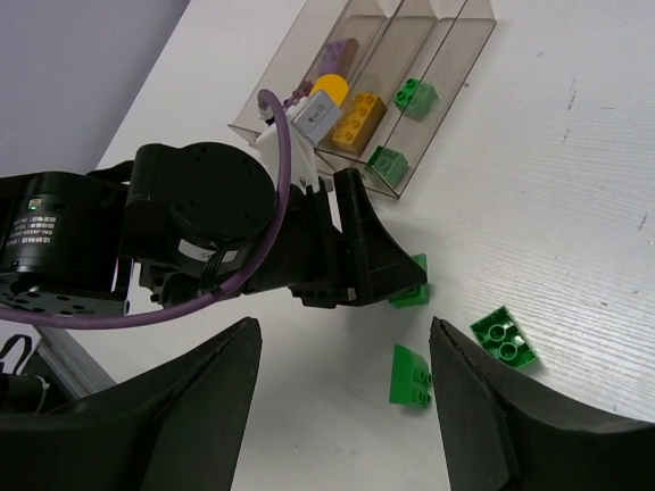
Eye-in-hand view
(1) How far must the arm move sideways so the gripper is aligned with the green brick at 388,161?
Solution: 2.7 cm right
(2) To center the gripper on the green lego at 498,334, go left or right?
Solution: right
(3) How far forward until the jaws are level with the green brick at 388,161?
Solution: 26.7 cm
